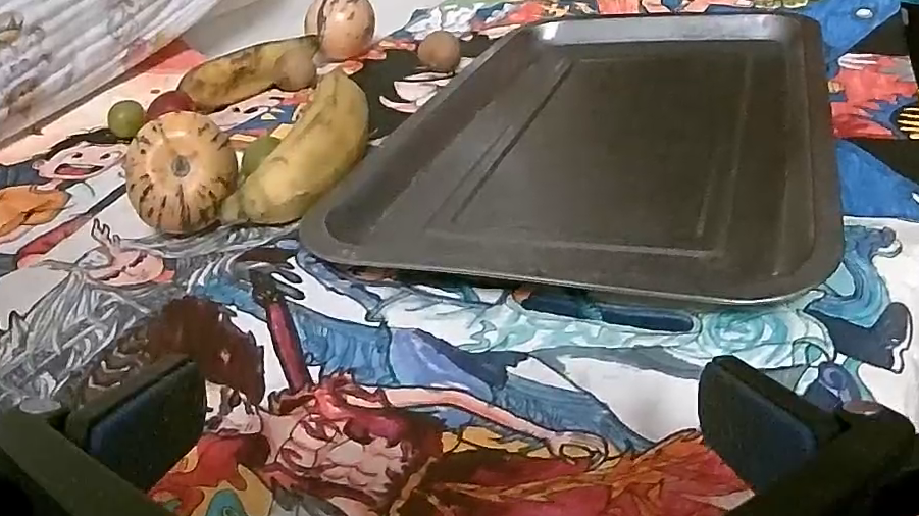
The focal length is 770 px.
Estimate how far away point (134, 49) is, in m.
0.513
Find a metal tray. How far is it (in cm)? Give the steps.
Position in the image: (607, 160)
Opposite edges: (355, 169), (836, 158)
Apparent span = √((836 − 355)² + (169 − 158)²) = 481 px
True span ≈ 20.9 cm
Depth = focal length × true span ÷ apparent span = 770 × 20.9 ÷ 481 = 33.5 cm
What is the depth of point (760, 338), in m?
0.219
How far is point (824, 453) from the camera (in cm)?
7.5
